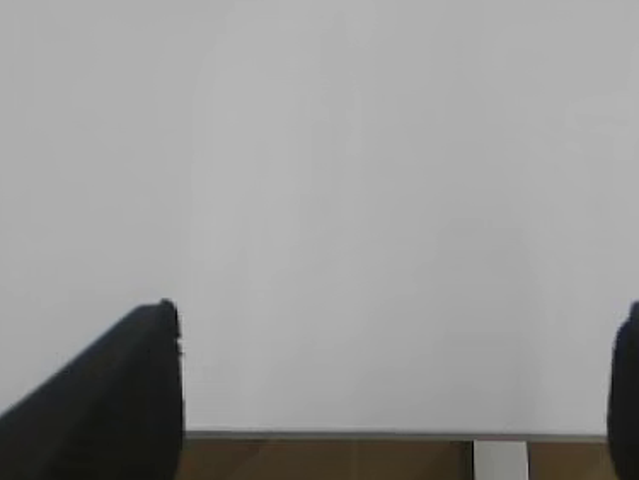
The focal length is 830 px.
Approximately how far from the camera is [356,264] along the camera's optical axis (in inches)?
15.24

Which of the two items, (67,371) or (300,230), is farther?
(300,230)

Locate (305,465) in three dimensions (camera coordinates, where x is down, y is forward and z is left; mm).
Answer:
(280, 1088, 15)

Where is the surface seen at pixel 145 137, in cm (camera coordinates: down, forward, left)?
(-5.1, 41.9, 8.5)

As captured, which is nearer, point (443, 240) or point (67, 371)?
point (67, 371)

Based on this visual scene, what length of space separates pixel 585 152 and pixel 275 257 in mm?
160

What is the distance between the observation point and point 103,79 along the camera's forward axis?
434 millimetres

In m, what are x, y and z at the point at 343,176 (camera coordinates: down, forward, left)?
(-0.031, 0.405, -0.011)

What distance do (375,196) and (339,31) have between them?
0.099 metres

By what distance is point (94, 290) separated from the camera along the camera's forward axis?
1.283ft

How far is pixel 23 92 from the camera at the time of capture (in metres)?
0.433

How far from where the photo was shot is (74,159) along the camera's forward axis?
0.417 m

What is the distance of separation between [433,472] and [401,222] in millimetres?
750

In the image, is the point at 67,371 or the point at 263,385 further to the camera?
the point at 263,385

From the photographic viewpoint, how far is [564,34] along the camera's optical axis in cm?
42.8

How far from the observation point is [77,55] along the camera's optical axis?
1.443ft

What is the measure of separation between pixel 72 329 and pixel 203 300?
0.057 m

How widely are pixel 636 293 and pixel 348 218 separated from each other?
0.137m

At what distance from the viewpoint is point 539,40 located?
0.427 m

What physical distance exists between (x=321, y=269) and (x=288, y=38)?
0.131 meters

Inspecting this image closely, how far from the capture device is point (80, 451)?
90 millimetres
